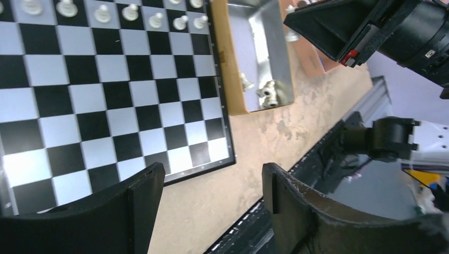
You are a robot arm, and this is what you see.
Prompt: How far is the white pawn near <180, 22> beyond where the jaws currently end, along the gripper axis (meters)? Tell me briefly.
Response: Estimated 0.239 m.

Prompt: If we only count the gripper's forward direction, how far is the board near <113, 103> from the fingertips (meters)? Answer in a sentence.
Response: That'd be 0.123 m.

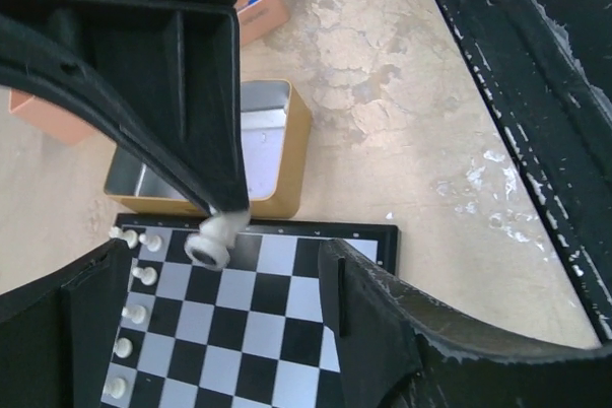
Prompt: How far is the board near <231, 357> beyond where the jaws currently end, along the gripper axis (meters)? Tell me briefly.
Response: Estimated 0.045 m.

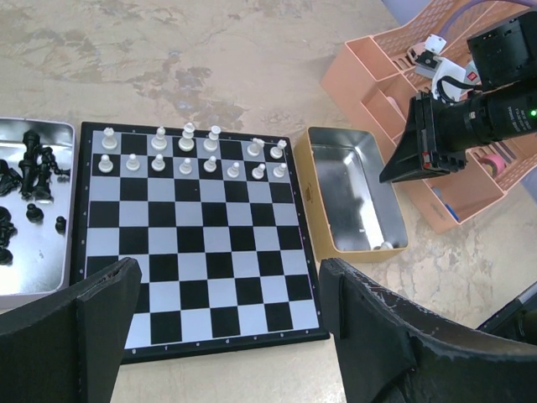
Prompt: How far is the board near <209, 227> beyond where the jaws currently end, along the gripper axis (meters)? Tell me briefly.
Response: Estimated 0.191 m.

